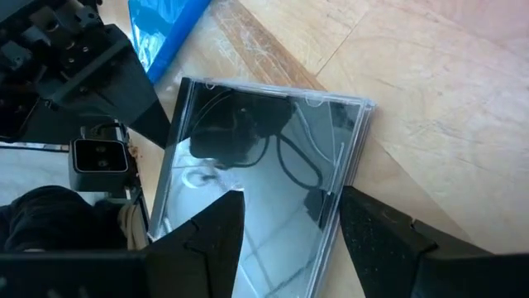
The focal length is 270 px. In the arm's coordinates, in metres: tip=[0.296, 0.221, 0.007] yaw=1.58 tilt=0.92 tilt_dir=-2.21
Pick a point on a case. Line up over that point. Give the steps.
Case: at (267, 140)
Where the gripper would land: (313, 195)
Gap right in the picture ≈ -0.028 m
Gap up in the picture ≈ 0.028 m
Picture right, in the arm's axes = (cos(yaw), sin(yaw)) = (cos(1.58), sin(1.58)) = (-0.009, 1.000)
Picture up, in the arm's axes = (-sin(yaw), cos(yaw)) = (-1.000, -0.009)
Move = gap right × picture right + gap up × picture up = -0.028 × (-0.009, 1.000) + 0.028 × (-1.000, -0.009) = (-0.028, -0.028) m
New position = tip + move = (0.296, 0.221) + (-0.028, -0.028) = (0.268, 0.193) m
Length of the move = √((-0.028)² + (-0.028)²) = 0.040 m
Lined up before the move (within 0.02 m)? 0.040 ≥ 0.02, so no
